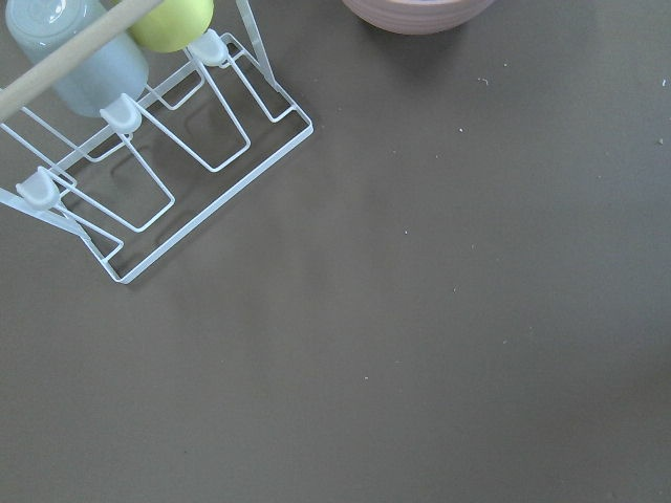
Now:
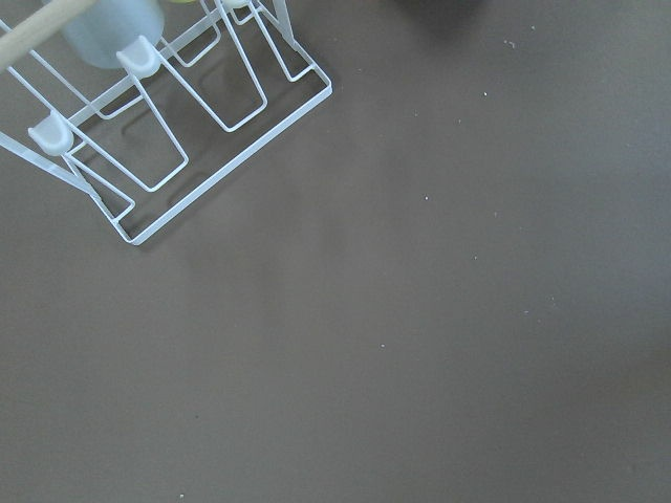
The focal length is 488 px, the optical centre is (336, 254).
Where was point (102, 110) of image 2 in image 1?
[90, 153]
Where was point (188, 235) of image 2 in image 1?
[175, 273]
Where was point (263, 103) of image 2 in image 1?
[246, 143]
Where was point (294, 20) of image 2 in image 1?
[276, 63]
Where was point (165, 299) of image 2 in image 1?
[153, 336]
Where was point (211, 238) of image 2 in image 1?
[198, 276]
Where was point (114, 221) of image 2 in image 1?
[104, 261]
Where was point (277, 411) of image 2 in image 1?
[264, 445]
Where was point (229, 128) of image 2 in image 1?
[213, 168]
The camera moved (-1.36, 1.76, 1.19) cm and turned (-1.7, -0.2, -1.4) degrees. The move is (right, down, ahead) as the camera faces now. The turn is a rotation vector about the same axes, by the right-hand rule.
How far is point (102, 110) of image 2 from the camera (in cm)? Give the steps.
Same point in image 1: (90, 153)
Lens distortion: small
Without the rotation = (90, 153) rotated by (1.7, 0.2, 1.4) degrees = (93, 132)
Parallax in y = 132 - 110 = 22 px
Pixels from centre = 132 - 254 = -122 px
Depth = (focal length * move down - pixels from centre * move ahead) / parallax = (488 * 1.76 - (-122) * 1.19) / 22 = (858.88 - (-145.18)) / 22 = 1004.06 / 22 = 45.6 cm
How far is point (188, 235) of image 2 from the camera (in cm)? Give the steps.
Same point in image 1: (175, 273)
Lens distortion: small
Without the rotation = (175, 273) rotated by (1.7, 0.2, 1.4) degrees = (177, 255)
Parallax in y = 255 - 235 = 20 px
Pixels from centre = 255 - 254 = 1 px
Depth = (focal length * move down - pixels from centre * move ahead) / parallax = (488 * 1.76 - 1 * 1.19) / 20 = (858.88 - 1.19) / 20 = 857.69 / 20 = 42.9 cm
